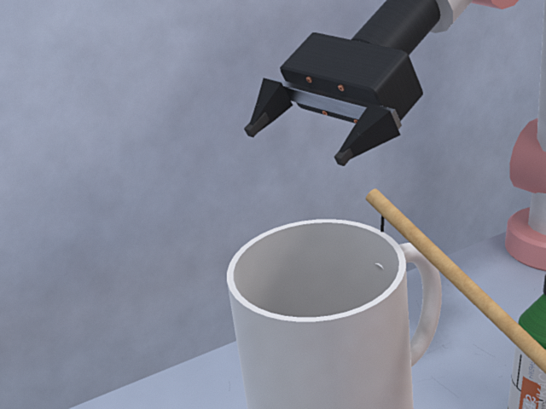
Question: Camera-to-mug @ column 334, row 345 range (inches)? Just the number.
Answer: 18.5

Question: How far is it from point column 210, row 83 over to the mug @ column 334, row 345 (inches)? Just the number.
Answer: 27.9

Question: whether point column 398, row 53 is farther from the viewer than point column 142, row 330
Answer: no

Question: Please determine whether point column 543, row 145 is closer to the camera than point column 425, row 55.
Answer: yes

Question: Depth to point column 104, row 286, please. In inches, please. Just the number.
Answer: 45.4

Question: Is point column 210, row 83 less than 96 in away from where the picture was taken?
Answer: yes

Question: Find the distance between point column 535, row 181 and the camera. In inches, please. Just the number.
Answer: 46.2

